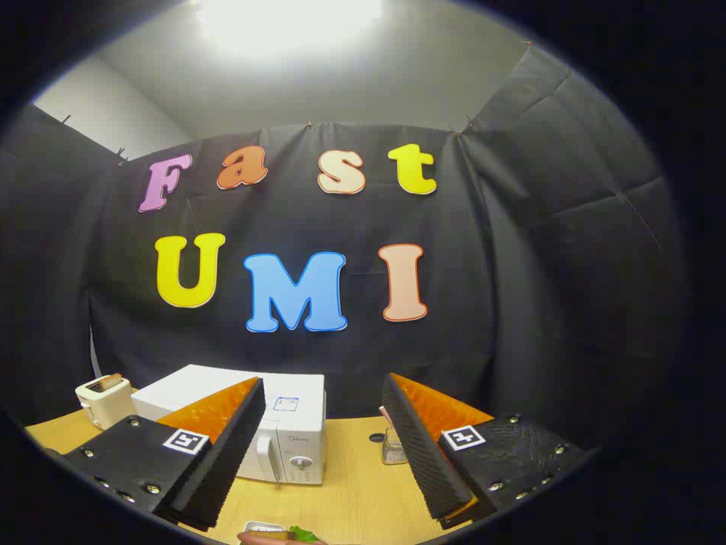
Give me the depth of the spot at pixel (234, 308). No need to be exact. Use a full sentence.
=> The range from the camera to the spot at pixel (234, 308) is 750 mm.
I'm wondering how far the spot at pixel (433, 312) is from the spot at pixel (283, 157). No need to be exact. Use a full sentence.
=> A string stretched from the spot at pixel (283, 157) to the spot at pixel (433, 312) would measure 877 mm.
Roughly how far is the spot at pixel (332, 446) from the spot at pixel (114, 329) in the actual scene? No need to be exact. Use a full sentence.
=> The real-world distance between the spot at pixel (332, 446) and the spot at pixel (114, 329) is approximately 1052 mm.
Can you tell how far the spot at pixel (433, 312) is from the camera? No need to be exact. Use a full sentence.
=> The distance between the lens and the spot at pixel (433, 312) is 822 mm.
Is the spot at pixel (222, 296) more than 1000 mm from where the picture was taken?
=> Nope
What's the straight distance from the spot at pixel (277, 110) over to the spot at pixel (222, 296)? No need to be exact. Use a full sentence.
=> Taking depth into account, the spot at pixel (277, 110) and the spot at pixel (222, 296) are 2121 mm apart.
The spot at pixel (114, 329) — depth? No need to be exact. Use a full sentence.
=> The picture puts the spot at pixel (114, 329) at a depth of 639 mm.
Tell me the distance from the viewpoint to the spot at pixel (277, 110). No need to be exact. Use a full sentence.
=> Measured from the camera, the spot at pixel (277, 110) is 1741 mm away.
